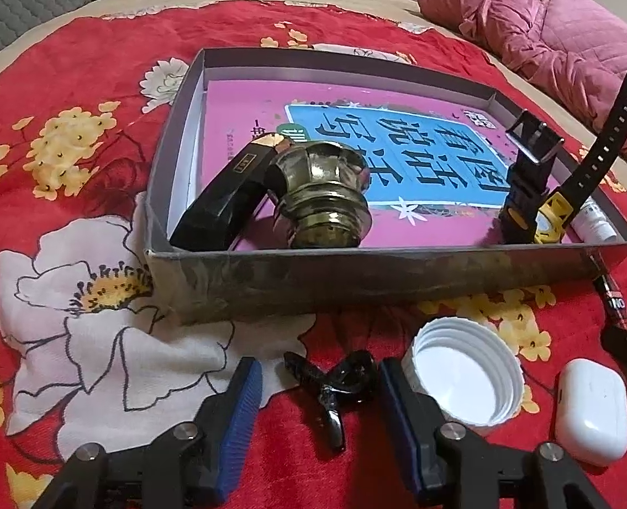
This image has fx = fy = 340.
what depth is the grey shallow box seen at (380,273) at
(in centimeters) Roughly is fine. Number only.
12
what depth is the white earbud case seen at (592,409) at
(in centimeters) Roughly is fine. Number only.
10
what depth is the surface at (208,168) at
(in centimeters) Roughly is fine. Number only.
17
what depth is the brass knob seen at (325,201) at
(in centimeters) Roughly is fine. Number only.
12
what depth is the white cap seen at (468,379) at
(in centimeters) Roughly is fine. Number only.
12
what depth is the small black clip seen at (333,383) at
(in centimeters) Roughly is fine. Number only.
11
